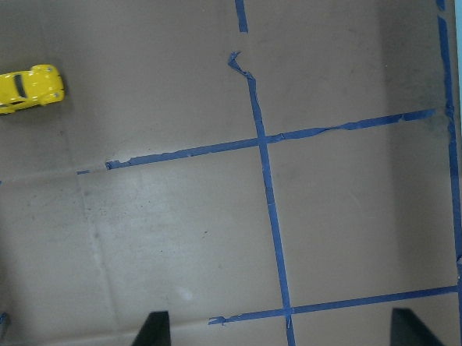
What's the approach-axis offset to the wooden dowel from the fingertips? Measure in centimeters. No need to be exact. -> Wooden dowel not visible
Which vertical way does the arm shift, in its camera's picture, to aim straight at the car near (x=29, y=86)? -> Up
